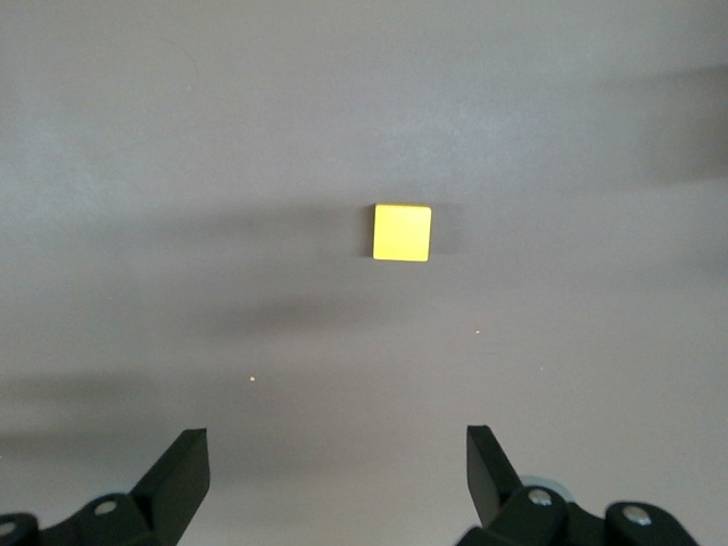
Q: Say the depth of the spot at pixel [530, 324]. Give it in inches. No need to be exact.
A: Its depth is about 18 in.
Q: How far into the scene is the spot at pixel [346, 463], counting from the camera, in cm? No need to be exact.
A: 50 cm or so.
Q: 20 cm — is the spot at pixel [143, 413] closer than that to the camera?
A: no
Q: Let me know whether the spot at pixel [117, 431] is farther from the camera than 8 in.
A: yes
